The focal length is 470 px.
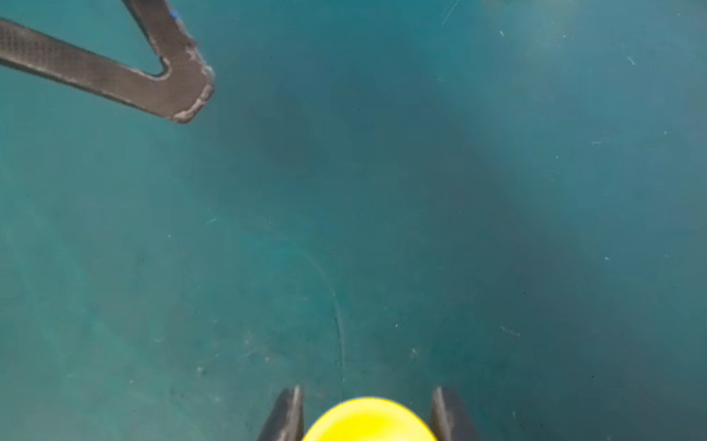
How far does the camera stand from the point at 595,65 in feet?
0.954

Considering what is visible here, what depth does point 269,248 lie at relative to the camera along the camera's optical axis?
0.698ft

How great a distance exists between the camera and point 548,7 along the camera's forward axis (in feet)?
1.088

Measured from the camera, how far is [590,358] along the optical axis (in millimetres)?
187

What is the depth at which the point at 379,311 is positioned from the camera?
19.7 cm

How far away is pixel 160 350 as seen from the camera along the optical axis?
0.187 metres

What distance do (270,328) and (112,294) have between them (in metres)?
0.068

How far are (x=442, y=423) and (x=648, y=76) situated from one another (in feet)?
0.926

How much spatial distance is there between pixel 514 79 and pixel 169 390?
0.784ft

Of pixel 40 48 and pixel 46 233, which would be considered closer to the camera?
pixel 40 48

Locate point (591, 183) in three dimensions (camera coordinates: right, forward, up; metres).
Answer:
(0.119, 0.236, 0.018)

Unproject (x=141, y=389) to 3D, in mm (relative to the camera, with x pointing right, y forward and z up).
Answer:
(-76, 179, -55)

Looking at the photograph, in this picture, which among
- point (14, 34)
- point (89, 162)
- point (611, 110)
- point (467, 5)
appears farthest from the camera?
point (467, 5)

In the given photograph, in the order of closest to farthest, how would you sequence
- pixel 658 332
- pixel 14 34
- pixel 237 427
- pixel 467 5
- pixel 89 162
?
pixel 14 34 < pixel 237 427 < pixel 658 332 < pixel 89 162 < pixel 467 5

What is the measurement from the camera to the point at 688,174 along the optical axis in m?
0.240

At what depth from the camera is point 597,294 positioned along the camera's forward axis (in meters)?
0.202

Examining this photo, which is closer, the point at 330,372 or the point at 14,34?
the point at 14,34

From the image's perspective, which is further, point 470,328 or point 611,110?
point 611,110

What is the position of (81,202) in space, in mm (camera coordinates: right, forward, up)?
(-130, 227, 9)

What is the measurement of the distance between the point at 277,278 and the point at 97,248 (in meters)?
0.082

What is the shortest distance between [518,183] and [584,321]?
69 millimetres

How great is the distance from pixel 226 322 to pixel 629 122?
0.766 feet

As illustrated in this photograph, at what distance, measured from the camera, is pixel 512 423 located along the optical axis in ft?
0.570
